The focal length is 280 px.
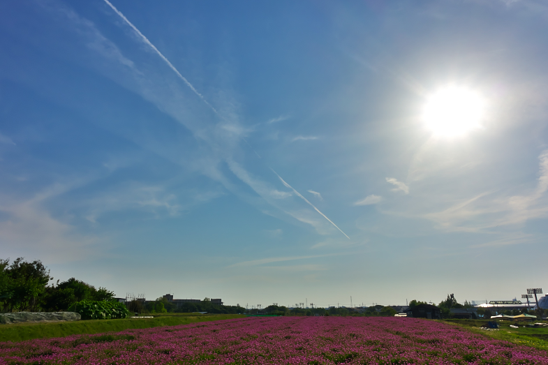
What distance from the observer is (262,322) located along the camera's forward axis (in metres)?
50.4

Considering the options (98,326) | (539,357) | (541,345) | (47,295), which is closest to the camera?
(539,357)

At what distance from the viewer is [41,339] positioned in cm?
2225

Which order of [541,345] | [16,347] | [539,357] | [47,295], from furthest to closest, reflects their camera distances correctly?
[47,295]
[541,345]
[16,347]
[539,357]

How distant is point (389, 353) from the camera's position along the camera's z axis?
54.2 ft

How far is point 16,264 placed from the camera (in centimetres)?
4839

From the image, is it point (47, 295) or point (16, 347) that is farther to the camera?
point (47, 295)

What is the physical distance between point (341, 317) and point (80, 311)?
54.6 metres

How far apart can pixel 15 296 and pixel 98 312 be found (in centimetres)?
1316

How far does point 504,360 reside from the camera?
46.3 ft

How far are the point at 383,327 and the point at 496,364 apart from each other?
82.1ft

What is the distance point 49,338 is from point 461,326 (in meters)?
52.5

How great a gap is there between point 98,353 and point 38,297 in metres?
42.9

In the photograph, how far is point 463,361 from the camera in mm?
14273

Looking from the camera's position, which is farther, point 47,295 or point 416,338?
point 47,295

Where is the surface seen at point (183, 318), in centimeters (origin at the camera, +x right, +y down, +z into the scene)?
(-1670, 2518, 5181)

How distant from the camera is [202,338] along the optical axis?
24678 millimetres

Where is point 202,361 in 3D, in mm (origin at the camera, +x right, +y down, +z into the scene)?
(-3798, 9426, 14777)

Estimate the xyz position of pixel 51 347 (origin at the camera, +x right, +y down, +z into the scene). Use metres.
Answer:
(-14.37, 10.61, 18.02)

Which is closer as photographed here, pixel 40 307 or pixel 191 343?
pixel 191 343

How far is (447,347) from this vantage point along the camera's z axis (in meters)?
18.5

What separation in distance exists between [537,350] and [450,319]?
7111cm

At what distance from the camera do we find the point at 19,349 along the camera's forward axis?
55.9ft
